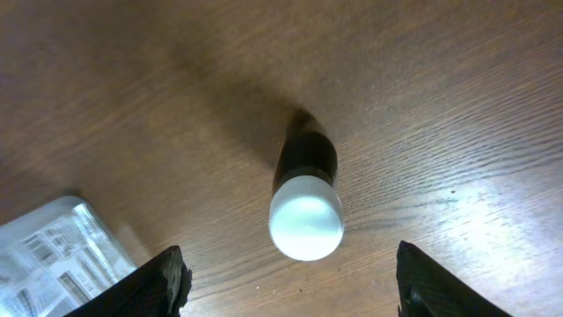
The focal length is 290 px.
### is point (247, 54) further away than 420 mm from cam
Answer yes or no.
no

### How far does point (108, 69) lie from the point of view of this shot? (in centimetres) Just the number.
20.8

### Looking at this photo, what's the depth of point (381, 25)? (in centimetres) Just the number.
18.7

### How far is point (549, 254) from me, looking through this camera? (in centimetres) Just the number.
22.9

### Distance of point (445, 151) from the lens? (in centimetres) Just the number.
20.9

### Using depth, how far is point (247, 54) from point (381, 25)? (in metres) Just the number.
0.091

